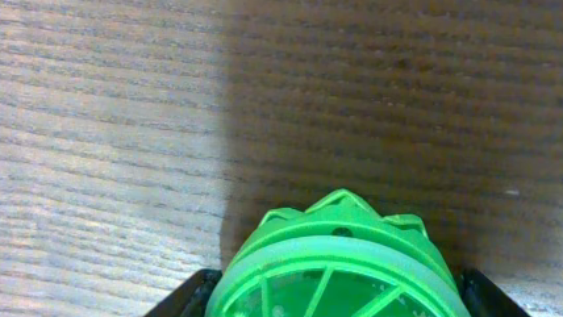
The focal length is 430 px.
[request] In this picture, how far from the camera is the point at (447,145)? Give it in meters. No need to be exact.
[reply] approximately 0.08 m
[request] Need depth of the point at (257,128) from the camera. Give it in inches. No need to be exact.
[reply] approximately 4 in
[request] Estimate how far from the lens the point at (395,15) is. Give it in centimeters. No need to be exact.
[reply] approximately 8 cm
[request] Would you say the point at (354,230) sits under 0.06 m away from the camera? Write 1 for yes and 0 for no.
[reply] 0
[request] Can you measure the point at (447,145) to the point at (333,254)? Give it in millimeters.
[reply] approximately 34 mm
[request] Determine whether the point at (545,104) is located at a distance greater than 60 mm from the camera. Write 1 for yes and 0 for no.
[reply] 1
